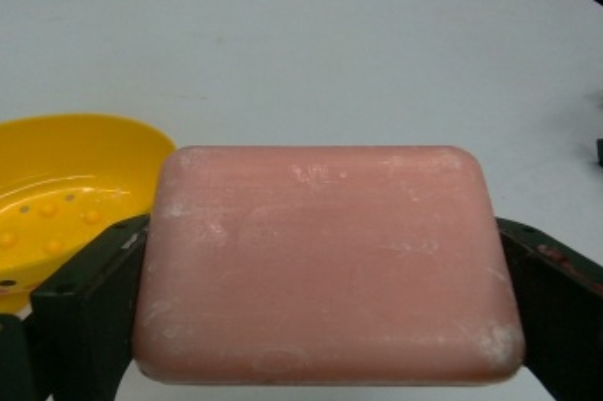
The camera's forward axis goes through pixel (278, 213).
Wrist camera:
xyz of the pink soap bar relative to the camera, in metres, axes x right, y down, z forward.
(0.008, 0.011, 0.066)

